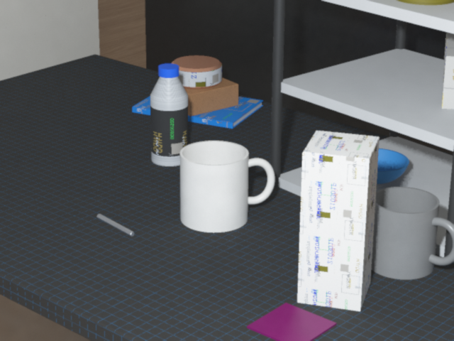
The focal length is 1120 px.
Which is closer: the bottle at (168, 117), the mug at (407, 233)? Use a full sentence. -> Between the bottle at (168, 117) and the mug at (407, 233), the lens is nearest to the mug.
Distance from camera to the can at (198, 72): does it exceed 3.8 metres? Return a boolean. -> false
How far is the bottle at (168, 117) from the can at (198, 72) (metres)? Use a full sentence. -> The bottle at (168, 117) and the can at (198, 72) sit about 0.22 metres from each other.
